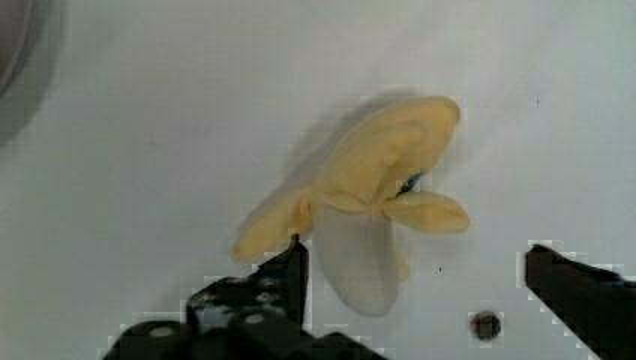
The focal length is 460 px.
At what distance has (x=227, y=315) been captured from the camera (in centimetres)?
10.8

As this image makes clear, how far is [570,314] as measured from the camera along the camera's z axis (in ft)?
0.473

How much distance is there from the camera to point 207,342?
0.331ft

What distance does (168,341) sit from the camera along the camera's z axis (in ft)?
0.301

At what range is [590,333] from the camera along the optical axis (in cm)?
13.6

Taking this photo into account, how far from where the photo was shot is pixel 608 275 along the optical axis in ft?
0.450

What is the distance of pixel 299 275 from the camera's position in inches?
5.27

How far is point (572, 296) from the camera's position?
0.142 meters

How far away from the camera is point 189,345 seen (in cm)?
9.5
